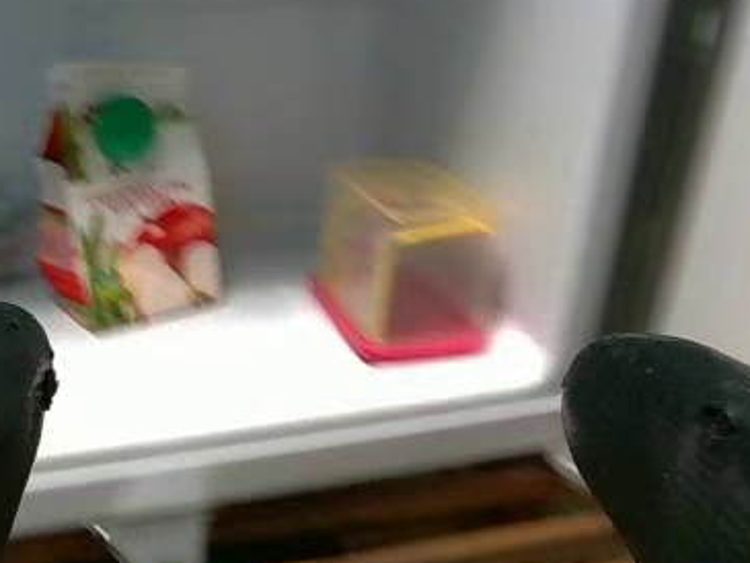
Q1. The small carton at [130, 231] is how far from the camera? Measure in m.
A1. Its depth is about 0.382 m.

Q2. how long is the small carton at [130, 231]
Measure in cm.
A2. My estimate is 11.8 cm.

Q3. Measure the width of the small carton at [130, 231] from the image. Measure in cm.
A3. My estimate is 7.9 cm.

